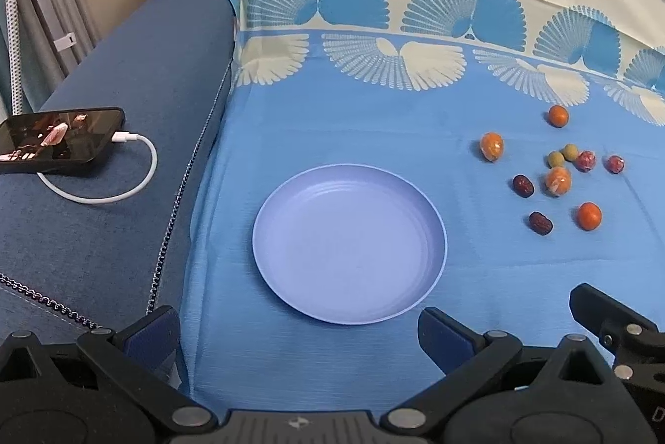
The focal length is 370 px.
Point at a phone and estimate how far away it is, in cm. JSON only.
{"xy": [50, 139], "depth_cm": 27.1}
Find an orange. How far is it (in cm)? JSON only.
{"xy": [588, 216], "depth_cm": 36.9}
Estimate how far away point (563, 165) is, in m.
0.43
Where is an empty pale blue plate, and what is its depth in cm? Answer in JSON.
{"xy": [349, 244], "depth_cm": 39.2}
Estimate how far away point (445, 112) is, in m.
0.53
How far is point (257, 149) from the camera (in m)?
0.49
